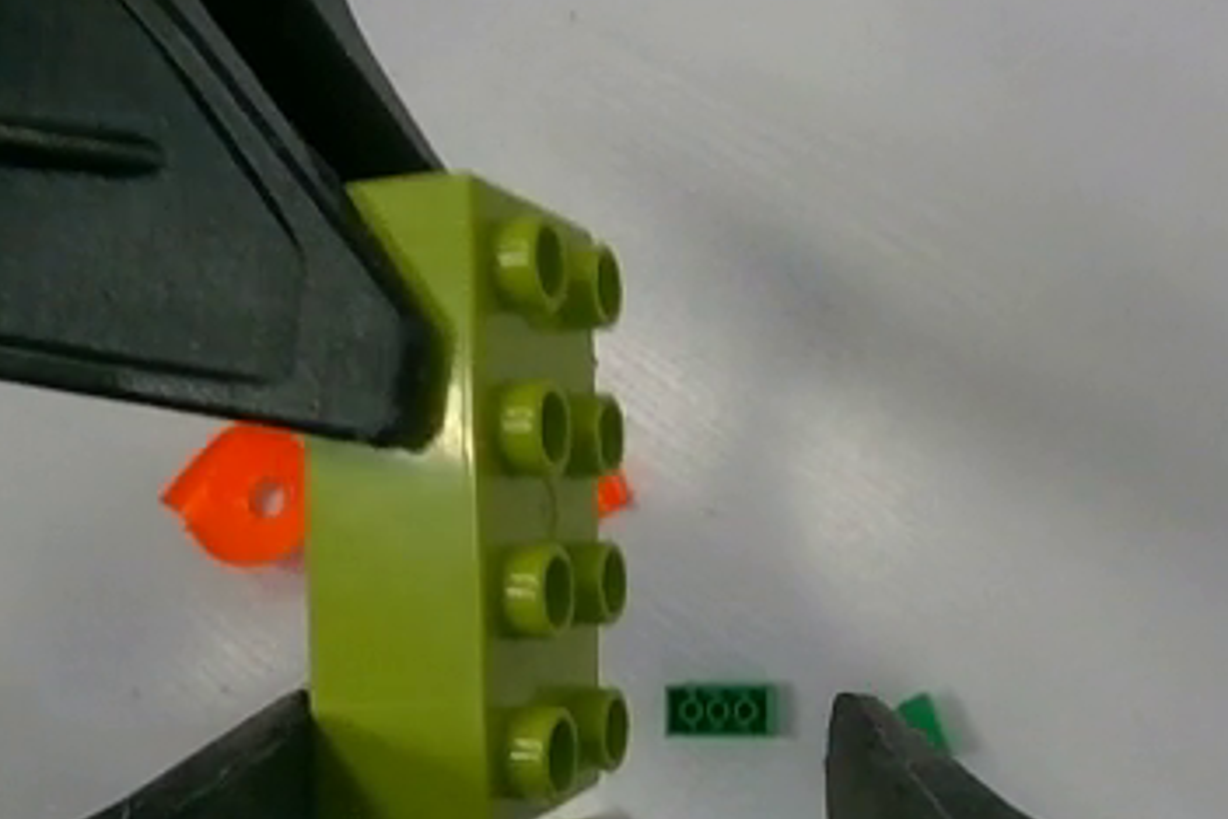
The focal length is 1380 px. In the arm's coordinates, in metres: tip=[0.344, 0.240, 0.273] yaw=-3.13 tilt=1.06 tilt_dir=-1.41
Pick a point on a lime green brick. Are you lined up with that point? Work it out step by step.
Lime green brick: at (470, 586)
Where the gripper would land if lowered straight down: (577, 724)
Error right in the picture ≈ -0.003 m
Error up in the picture ≈ 0.012 m
Picture right, in the arm's axes = (cos(yaw), sin(yaw)) = (cos(-3.13), sin(-3.13)) = (-1.000, -0.012)
Picture up, in the arm's axes = (-sin(yaw), cos(yaw)) = (0.012, -1.000)
Move = error right × picture right + error up × picture up = -0.003 × (-1.000, -0.012) + 0.012 × (0.012, -1.000) = (0.003, -0.012) m
Target = tip + move = (0.344, 0.240) + (0.003, -0.012) = (0.347, 0.228) m
Distance to move = √(0.003² + (-0.012)²) = 0.012 m
Lined up (within 0.02 m)? 0.012 < 0.02, so yes
